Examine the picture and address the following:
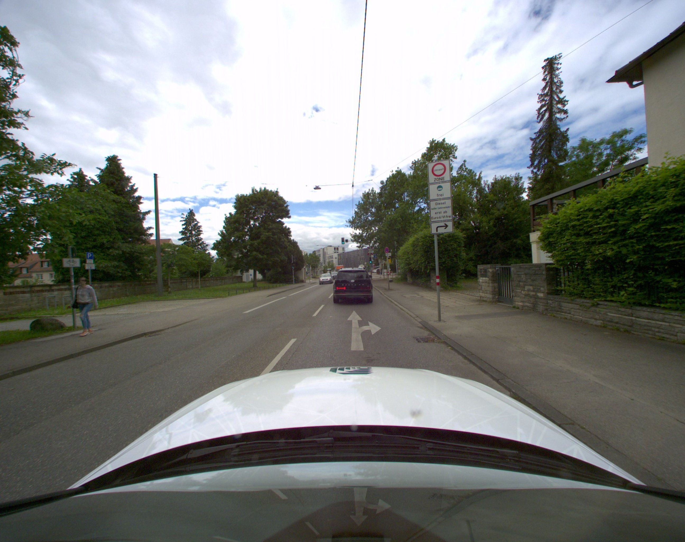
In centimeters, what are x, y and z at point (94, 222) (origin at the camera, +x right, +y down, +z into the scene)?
(-625, -114, 634)

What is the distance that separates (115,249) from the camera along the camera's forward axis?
20740 millimetres

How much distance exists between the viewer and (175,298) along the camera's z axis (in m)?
19.0

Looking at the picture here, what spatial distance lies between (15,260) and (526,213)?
82.4 ft

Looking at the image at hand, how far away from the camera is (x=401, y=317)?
8219 mm

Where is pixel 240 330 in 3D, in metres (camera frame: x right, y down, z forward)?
(-2.94, 1.65, 7.06)

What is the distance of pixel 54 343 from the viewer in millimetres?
6964

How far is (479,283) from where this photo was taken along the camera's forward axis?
10.5 metres

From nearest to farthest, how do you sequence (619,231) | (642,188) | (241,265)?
(642,188) < (619,231) < (241,265)

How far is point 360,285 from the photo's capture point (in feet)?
37.1

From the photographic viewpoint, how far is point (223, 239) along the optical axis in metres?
27.1

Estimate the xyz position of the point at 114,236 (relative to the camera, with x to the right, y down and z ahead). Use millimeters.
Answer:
(-17695, -2445, 19485)

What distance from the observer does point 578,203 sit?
18.0 ft

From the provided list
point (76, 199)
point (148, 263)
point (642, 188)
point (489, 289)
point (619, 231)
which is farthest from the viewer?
point (148, 263)

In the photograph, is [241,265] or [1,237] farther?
[241,265]

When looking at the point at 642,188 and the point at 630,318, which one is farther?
the point at 630,318

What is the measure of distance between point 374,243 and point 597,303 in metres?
25.5

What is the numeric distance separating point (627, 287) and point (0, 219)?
13521 mm

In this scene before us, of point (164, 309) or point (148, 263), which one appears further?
point (148, 263)

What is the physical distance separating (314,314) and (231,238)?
2279 cm

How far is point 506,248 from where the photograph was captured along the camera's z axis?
748 inches

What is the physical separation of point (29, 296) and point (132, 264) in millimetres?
7850

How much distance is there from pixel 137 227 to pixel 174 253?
142 inches
